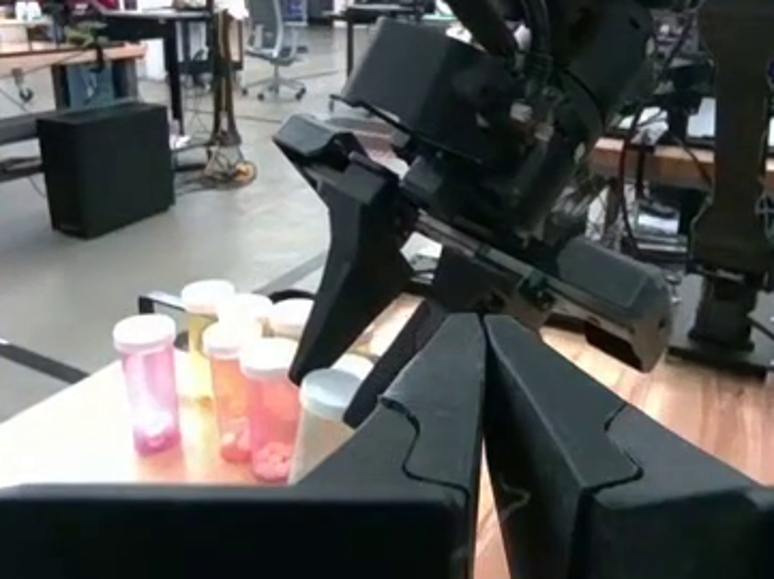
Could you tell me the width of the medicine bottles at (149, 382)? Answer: ~2.3 centimetres
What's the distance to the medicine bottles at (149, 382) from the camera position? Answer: ~32.2 centimetres
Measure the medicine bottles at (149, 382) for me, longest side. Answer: ~6.8 centimetres
